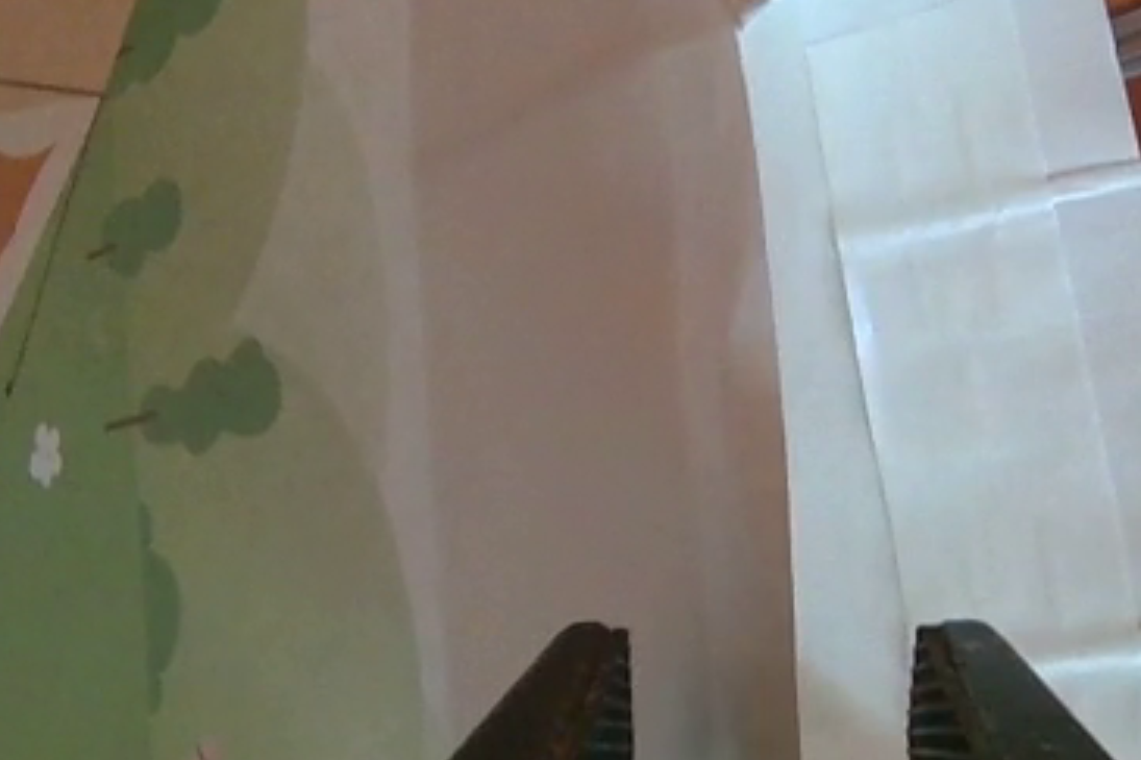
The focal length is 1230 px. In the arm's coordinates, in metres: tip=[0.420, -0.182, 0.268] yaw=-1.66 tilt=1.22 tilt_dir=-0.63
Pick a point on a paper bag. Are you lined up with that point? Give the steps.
Paper bag: at (354, 283)
Going straight down, the gripper lands at: (403, 718)
Gap right in the image ~ -0.008 m
Gap up in the image ~ 0.046 m
Image right, in the arm's axes = (cos(yaw), sin(yaw)) = (cos(-1.66), sin(-1.66)) = (-0.089, -0.996)
Image up, in the arm's axes = (-sin(yaw), cos(yaw)) = (0.996, -0.089)
Move = gap right * image right + gap up * image up = -0.008 * (-0.089, -0.996) + 0.046 * (0.996, -0.089) = (0.047, 0.004) m
Target = tip + move = (0.420, -0.182) + (0.047, 0.004) = (0.467, -0.178) m
Length of the move = sqrt(0.047**2 + 0.004**2) = 0.047 m
Lined up (within 0.02 m)? 0.047 >= 0.02, so no
